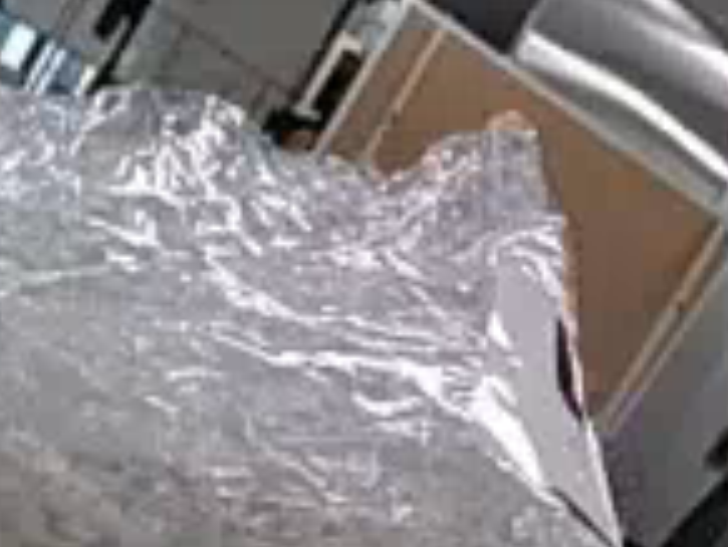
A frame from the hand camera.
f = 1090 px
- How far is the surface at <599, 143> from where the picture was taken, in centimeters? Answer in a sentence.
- The surface at <599, 143> appears at a camera distance of 375.5 cm.
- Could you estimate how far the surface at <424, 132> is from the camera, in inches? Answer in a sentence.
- The depth of the surface at <424, 132> is 142.9 in.
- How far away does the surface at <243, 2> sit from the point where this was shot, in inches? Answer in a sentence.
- Seen from the camera, the surface at <243, 2> lies at a depth of 257.9 in.
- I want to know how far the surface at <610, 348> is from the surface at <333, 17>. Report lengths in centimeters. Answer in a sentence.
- The straight-line distance between the surface at <610, 348> and the surface at <333, 17> is 335.9 cm.
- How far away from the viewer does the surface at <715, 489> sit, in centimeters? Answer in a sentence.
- In this image, the depth of the surface at <715, 489> is roughly 466.5 cm.
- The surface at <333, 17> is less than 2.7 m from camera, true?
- No.
